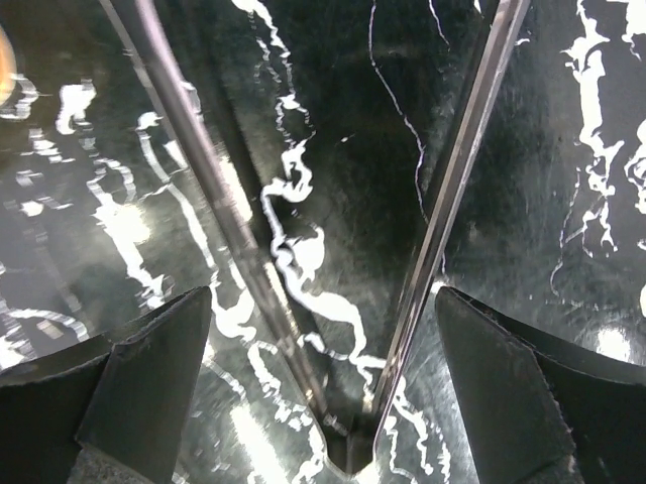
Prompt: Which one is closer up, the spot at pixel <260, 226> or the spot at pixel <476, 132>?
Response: spot at pixel <476, 132>

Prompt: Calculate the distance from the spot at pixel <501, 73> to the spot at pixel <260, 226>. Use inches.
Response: 4.1

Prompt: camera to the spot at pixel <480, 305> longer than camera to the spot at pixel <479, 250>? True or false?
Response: False.

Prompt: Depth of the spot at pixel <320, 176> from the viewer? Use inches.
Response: 6.0

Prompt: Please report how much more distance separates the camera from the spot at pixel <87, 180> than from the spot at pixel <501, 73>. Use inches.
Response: 1.3

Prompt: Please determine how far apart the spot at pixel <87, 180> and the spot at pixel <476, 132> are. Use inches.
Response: 6.2

